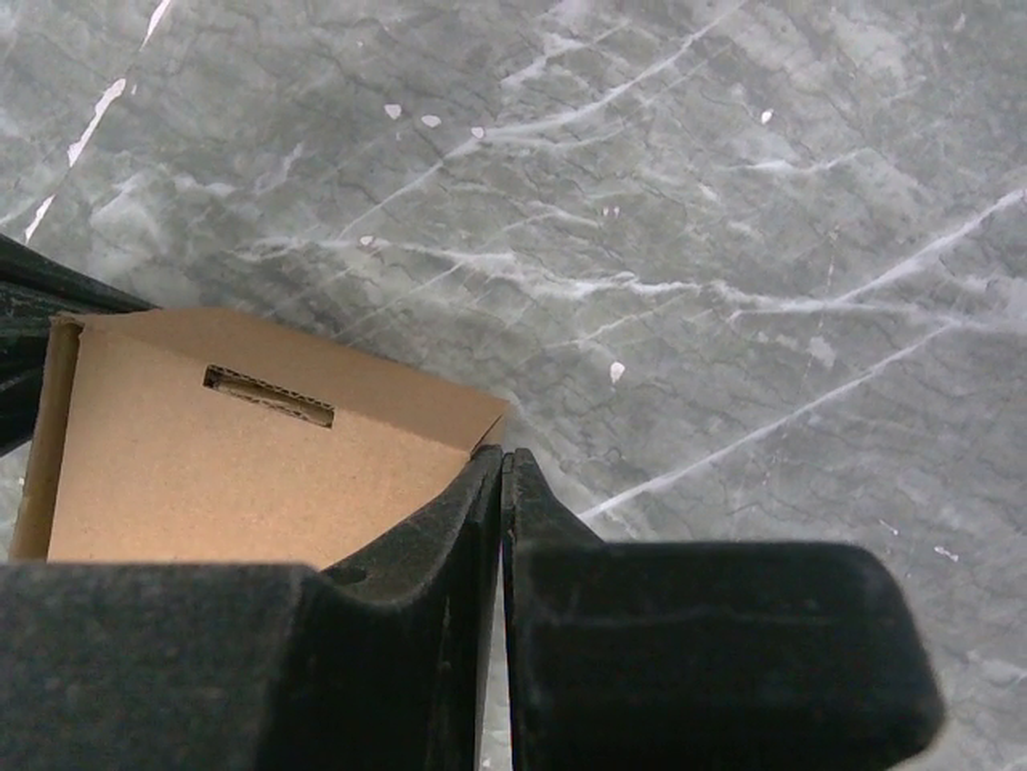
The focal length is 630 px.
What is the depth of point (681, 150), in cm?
16.3
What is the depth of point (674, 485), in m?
0.18
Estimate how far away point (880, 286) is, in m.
0.16
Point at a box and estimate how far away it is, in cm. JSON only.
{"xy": [209, 434], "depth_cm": 13.6}
